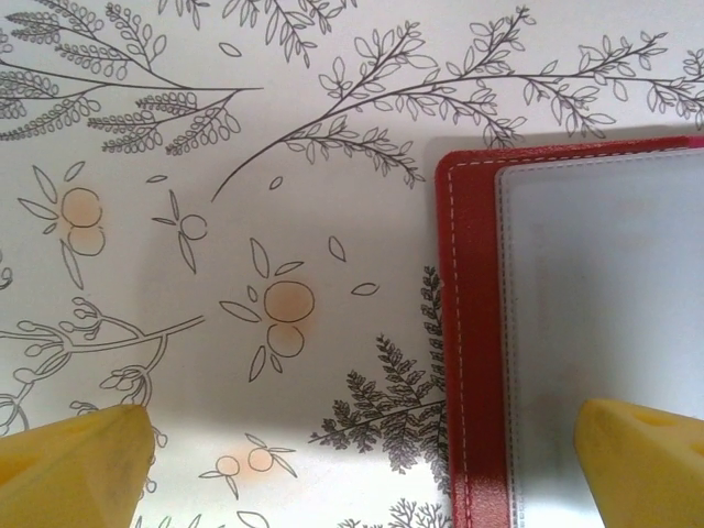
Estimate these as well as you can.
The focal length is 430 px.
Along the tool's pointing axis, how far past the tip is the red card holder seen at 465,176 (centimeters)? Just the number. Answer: 3
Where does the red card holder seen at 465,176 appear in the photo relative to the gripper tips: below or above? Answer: above
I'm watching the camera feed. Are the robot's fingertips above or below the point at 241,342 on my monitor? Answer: below
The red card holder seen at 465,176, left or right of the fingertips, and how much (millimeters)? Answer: 24 to the right
